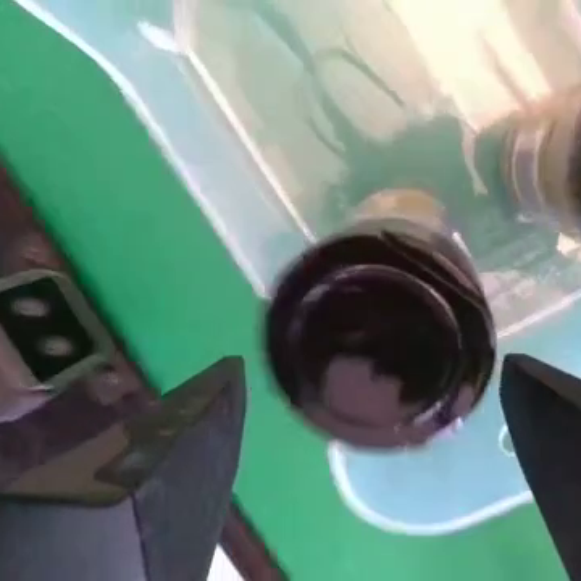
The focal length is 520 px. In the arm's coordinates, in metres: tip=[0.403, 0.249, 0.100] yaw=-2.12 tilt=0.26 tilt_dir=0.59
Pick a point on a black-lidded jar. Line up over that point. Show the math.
Black-lidded jar: at (378, 323)
Where the gripper would land: (377, 376)
Error right in the image ≈ 0.001 m
Error up in the image ≈ 0.014 m
Image right, in the arm's axes = (cos(yaw), sin(yaw)) = (cos(-2.12), sin(-2.12)) = (-0.522, -0.853)
Image up, in the arm's axes = (-sin(yaw), cos(yaw)) = (0.853, -0.522)
Move = error right × image right + error up × image up = 0.001 × (-0.522, -0.853) + 0.014 × (0.853, -0.522) = (0.011, -0.008) m
Target = tip + move = (0.403, 0.249) + (0.011, -0.008) = (0.414, 0.241) m
Length of the move = √(0.011² + (-0.008)²) = 0.014 m
Lined up before moving (within 0.02 m)? 0.014 < 0.02, so yes
